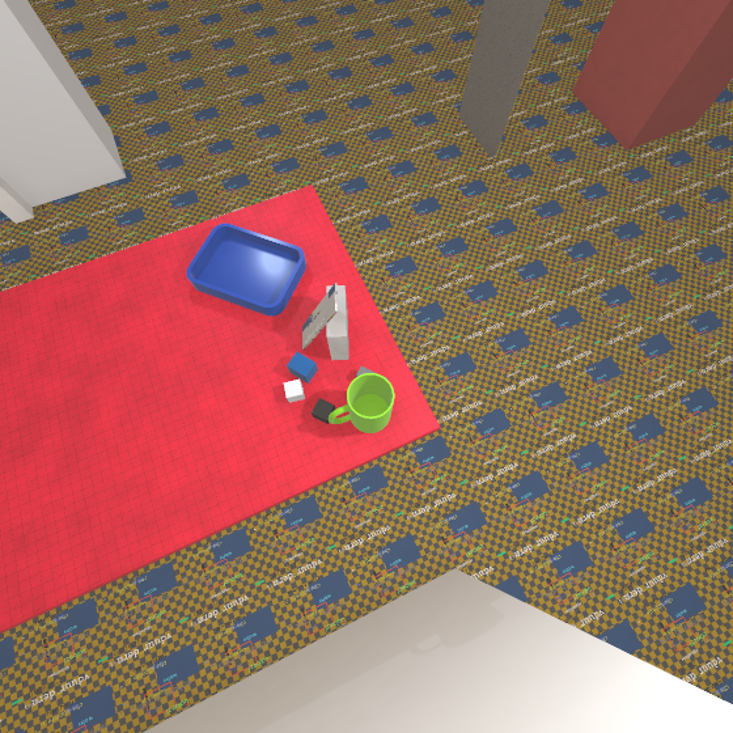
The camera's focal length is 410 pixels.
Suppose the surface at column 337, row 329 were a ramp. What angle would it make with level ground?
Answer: 1 deg
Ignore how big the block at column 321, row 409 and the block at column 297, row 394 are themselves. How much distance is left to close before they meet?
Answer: 2.9 centimetres
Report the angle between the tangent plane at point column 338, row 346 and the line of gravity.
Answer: 0 deg
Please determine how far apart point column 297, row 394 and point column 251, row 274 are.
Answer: 28.2 centimetres
